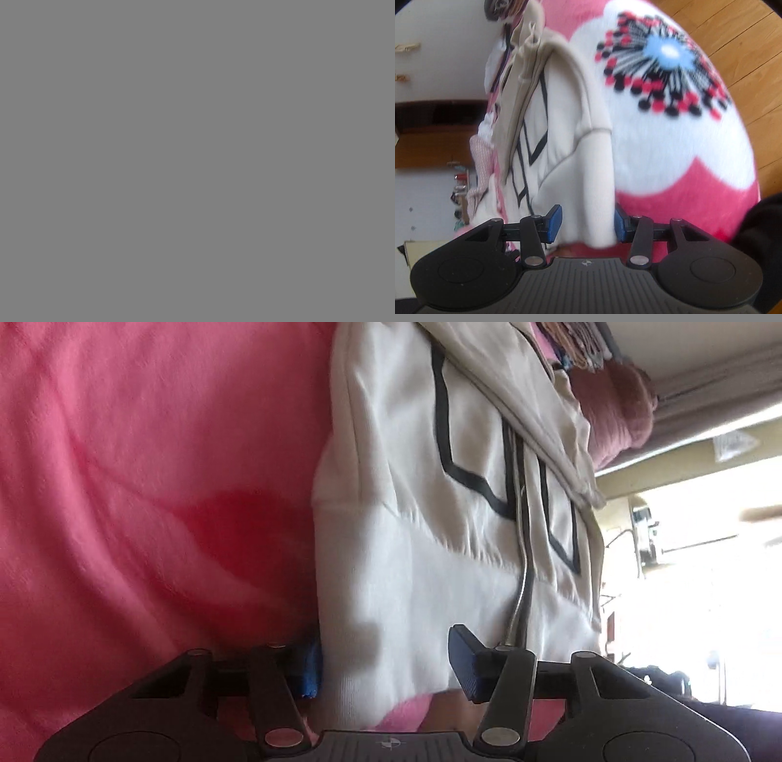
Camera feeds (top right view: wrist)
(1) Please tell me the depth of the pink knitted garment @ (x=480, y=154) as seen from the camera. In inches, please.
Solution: 26.4 inches, roughly.
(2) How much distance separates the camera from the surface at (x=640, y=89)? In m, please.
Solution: 0.133 metres from the camera.
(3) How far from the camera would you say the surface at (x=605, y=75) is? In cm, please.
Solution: Depth: 15.4 centimetres.
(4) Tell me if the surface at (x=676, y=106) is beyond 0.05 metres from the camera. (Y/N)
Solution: Y
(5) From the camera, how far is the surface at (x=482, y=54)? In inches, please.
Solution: About 51.5 inches from the camera.
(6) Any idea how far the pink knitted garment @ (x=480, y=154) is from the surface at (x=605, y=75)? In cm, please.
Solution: Just about 70.1 centimetres.
